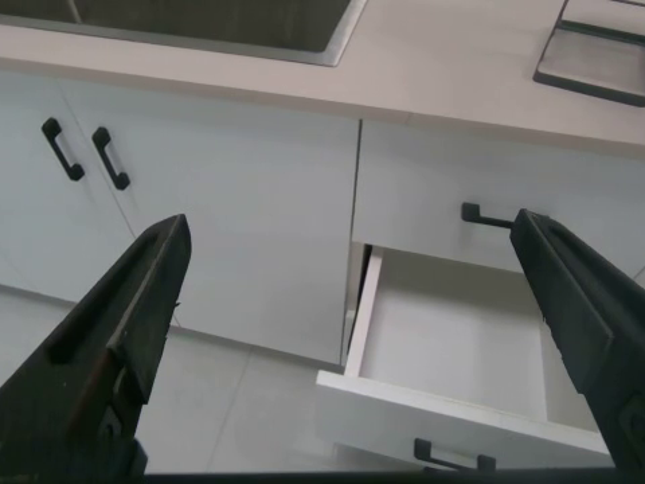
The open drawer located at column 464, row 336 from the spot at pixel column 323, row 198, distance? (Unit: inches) 13.3 inches
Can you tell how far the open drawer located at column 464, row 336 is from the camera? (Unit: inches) 26.9 inches
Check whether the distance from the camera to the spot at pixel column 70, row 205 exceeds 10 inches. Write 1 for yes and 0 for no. 1
